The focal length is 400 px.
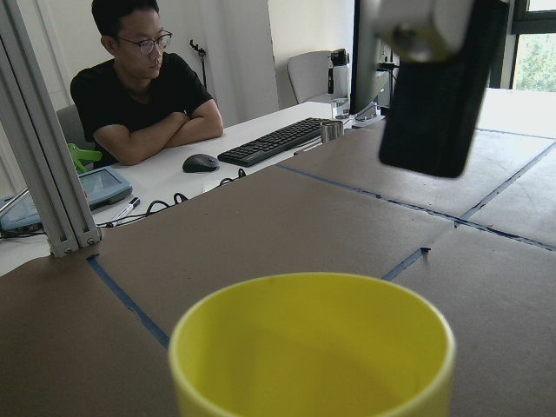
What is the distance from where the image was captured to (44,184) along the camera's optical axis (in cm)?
54.2

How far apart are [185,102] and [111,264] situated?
0.98 meters

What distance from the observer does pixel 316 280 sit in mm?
143

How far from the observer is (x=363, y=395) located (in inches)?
5.40

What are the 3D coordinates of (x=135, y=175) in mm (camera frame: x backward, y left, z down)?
(-1168, 414, -103)

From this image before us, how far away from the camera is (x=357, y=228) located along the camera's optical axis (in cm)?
57.0

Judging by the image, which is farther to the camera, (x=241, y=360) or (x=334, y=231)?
(x=334, y=231)

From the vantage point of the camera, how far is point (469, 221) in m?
0.55

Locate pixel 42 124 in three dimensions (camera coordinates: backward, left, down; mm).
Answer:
(-522, 306, -112)

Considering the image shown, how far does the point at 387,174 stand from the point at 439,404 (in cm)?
66.0

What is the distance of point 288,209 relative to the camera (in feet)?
2.13

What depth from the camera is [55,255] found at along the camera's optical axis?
581mm

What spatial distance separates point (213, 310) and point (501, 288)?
0.39 metres

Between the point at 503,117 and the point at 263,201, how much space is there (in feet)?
2.10

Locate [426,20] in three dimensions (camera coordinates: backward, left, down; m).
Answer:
(-0.173, -0.063, -0.082)

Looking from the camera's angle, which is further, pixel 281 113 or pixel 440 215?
pixel 281 113

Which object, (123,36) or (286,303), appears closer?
(286,303)

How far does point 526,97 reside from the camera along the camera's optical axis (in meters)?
1.07

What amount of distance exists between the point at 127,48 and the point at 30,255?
2.316 ft

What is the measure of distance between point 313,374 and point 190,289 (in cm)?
36.5

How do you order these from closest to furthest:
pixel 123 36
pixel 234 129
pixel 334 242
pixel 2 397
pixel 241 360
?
pixel 241 360 → pixel 2 397 → pixel 334 242 → pixel 123 36 → pixel 234 129

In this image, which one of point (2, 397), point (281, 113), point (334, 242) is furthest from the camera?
point (281, 113)

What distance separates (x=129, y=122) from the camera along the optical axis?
1.33 meters
